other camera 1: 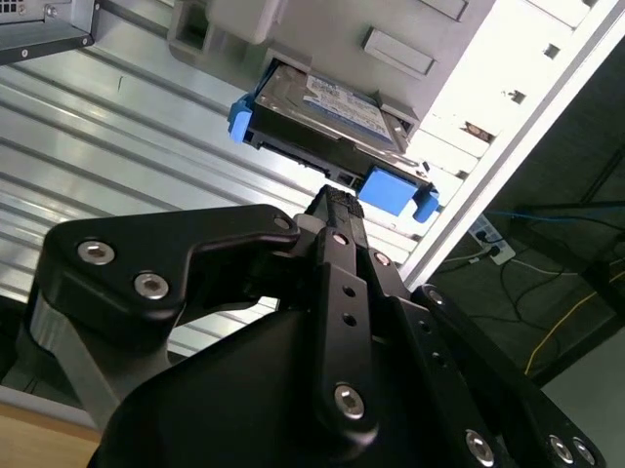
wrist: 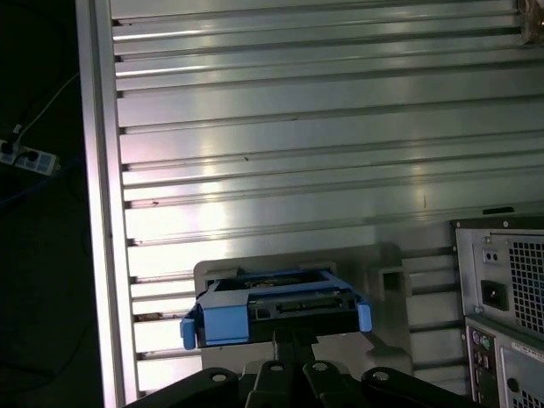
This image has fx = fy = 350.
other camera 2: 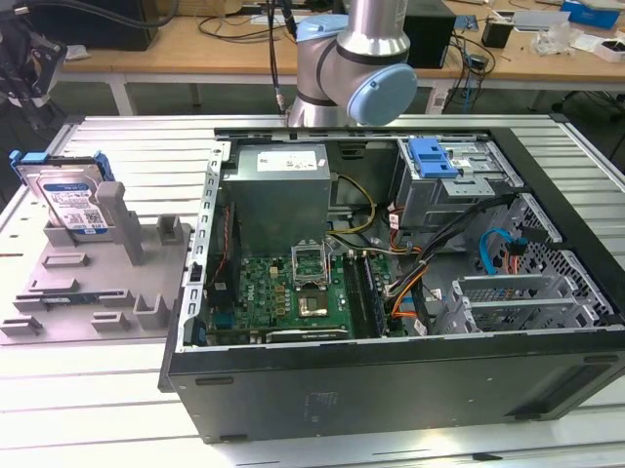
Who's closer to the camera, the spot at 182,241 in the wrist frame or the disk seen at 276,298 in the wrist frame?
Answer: The disk seen at 276,298 in the wrist frame is closer.
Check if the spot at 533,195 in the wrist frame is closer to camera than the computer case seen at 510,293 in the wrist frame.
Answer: no
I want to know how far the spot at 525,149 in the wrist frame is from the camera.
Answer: Its depth is about 38.3 cm.
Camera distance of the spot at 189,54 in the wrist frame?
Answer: 37.9 cm.
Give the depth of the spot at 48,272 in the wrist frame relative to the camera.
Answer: The spot at 48,272 in the wrist frame sits about 115.9 cm away.
